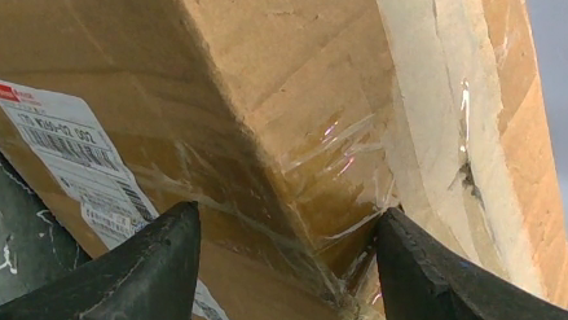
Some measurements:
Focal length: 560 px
To move the white label seen at x=62, y=131 away from the middle of the image, do I slide it left or right?

left

Where would the white label seen at x=62, y=131 land, top or bottom, once the image is given a quarter-turn clockwise?

top

